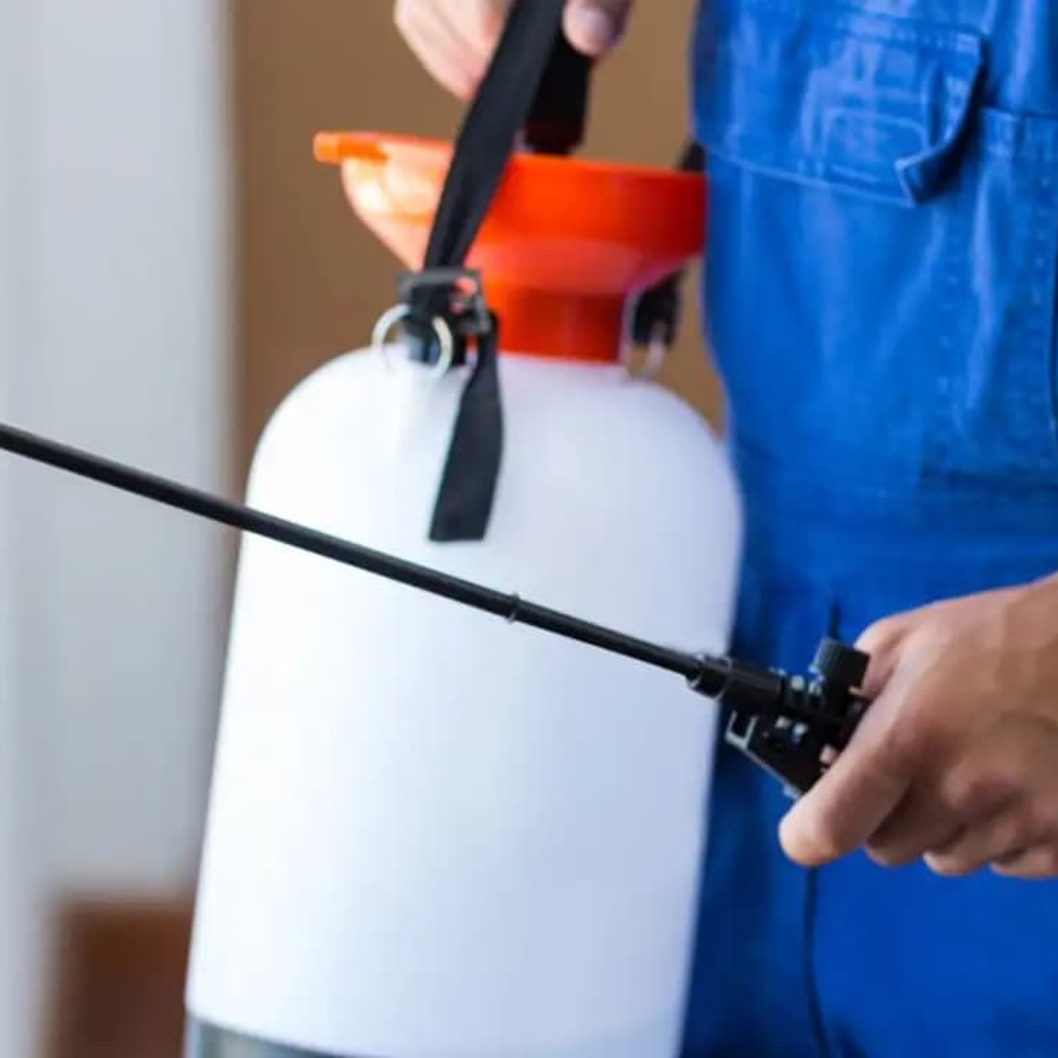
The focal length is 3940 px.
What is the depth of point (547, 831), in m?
1.700
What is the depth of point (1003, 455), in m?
1.605
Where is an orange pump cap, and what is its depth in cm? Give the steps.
Pixel: (536, 235)
Endpoints: (317, 159), (675, 271)
Size in the image = √((675 − 317)² + (271 − 159)²) = 375 px
True size ≈ 16.7 cm
Depth = focal length × true size / size in the image = 3940 × 16.7 / 375 = 175.5 cm
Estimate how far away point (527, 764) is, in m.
1.701
